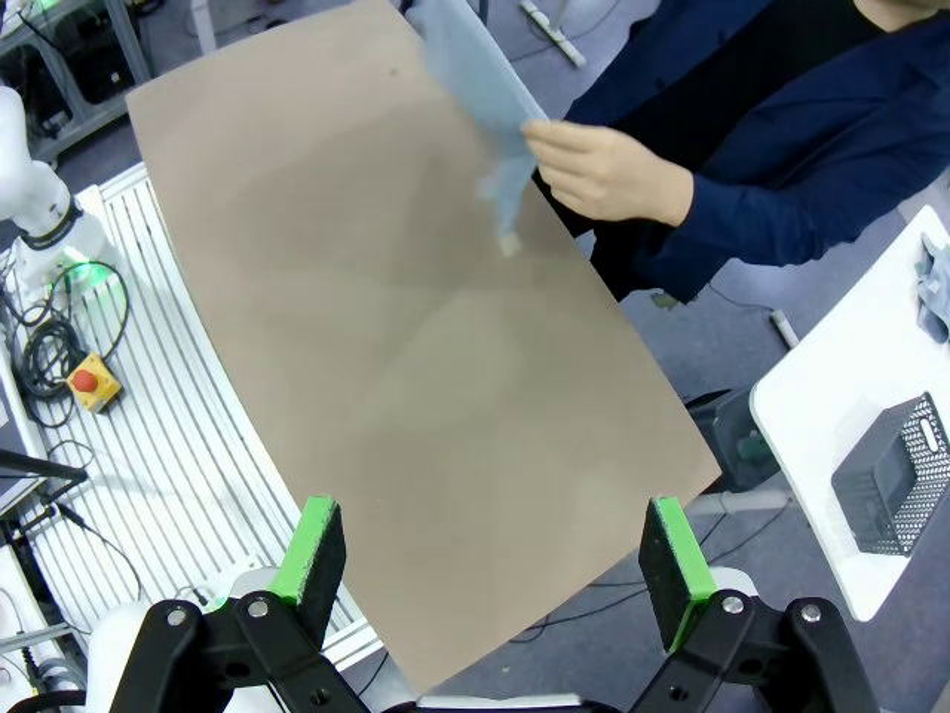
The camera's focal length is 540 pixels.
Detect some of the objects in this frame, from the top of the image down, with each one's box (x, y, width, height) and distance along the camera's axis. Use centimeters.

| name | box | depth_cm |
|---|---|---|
| gray cloth | [917, 235, 33, 108] | 108.1 |
| dark gray plastic basket | [833, 392, 117, 164] | 91.7 |

